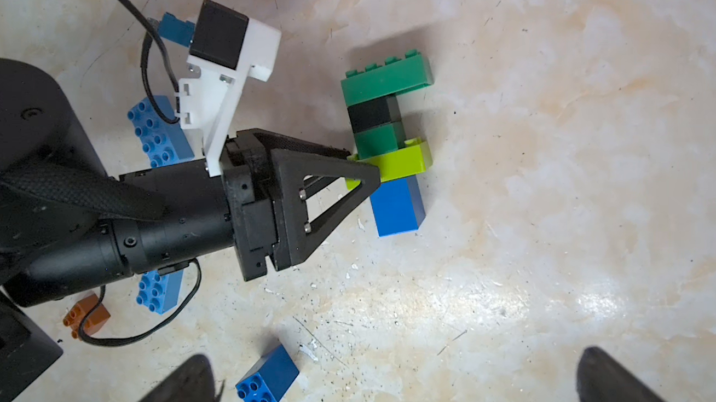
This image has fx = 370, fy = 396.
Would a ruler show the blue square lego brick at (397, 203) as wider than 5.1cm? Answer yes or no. No
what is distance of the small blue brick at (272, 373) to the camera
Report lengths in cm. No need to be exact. 33cm
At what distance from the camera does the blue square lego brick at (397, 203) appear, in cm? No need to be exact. 28cm
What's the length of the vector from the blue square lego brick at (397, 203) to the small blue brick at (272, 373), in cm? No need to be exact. 20cm
